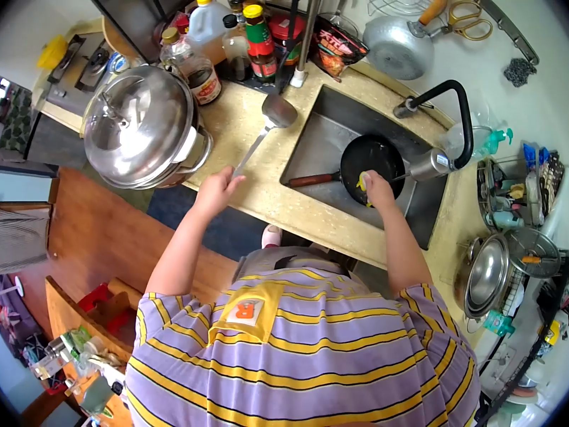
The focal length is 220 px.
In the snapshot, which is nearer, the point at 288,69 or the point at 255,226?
the point at 288,69

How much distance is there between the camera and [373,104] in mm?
607

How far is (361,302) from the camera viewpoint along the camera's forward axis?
0.972 ft

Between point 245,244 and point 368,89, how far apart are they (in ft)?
3.686

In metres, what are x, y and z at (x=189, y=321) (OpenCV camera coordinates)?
(-0.136, 0.158, 0.269)

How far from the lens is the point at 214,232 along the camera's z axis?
1.302m

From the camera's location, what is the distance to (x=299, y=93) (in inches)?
23.49

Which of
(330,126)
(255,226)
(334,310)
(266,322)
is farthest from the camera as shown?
(255,226)

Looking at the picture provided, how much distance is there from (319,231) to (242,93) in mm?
468

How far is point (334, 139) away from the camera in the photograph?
0.827 m

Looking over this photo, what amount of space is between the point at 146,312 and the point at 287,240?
1.311 m

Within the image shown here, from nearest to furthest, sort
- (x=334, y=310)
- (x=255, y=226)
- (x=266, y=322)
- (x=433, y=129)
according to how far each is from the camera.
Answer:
(x=266, y=322) < (x=334, y=310) < (x=433, y=129) < (x=255, y=226)

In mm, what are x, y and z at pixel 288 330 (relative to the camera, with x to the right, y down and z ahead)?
(5, 146, 245)

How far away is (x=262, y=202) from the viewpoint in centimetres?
60.2

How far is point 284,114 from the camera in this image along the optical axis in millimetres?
521

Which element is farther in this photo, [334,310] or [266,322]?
[334,310]

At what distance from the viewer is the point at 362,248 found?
627mm

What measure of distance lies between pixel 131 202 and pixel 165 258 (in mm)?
1275

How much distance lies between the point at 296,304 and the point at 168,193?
1.438m

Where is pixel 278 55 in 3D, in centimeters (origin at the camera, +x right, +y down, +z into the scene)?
(-1.6, -40.7, 46.0)

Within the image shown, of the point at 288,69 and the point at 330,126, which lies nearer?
the point at 288,69

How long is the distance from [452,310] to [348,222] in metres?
0.586

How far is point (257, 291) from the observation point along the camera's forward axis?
0.996 feet
